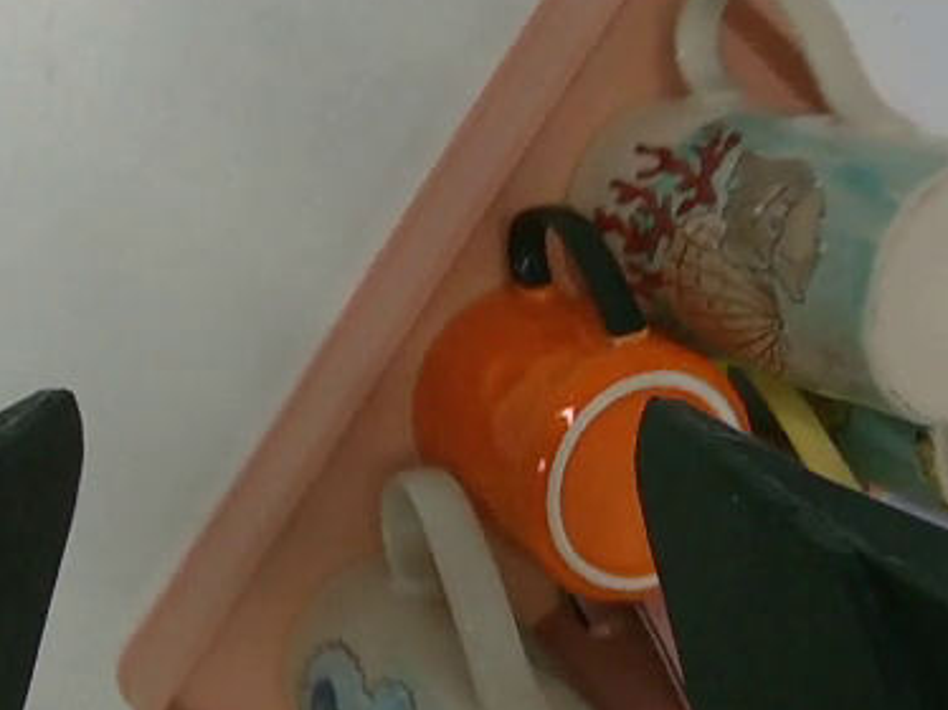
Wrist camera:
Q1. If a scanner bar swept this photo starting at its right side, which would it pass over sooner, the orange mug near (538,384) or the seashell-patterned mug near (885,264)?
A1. The seashell-patterned mug

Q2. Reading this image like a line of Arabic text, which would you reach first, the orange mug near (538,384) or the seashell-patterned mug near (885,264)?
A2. The seashell-patterned mug

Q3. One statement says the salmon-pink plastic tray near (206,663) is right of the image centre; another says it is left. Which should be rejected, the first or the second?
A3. The first

